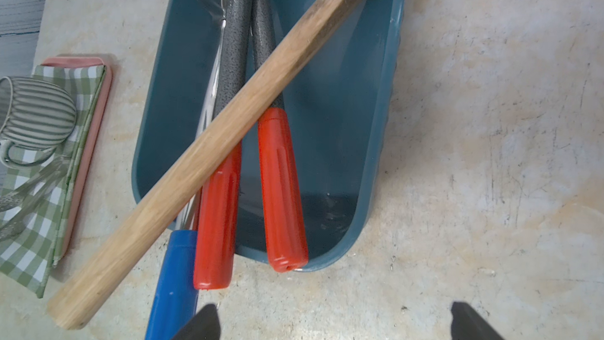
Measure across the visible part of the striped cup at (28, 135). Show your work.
Physical size ≈ 13.3 cm
Edges: (25, 167), (36, 77)
Size in the image = √((36 − 25)² + (167 − 77)²) = 91 px
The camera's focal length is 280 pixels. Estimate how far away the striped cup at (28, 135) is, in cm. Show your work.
Distance = focal length × physical size / size in the image = 280 × 13.3 / 91 = 40.9 cm
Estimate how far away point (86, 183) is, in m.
0.430
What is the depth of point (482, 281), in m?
0.210
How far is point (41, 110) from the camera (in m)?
0.402
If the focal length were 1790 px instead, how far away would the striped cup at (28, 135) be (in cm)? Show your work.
Distance = focal length × physical size / size in the image = 1790 × 13.3 / 91 = 261.6 cm
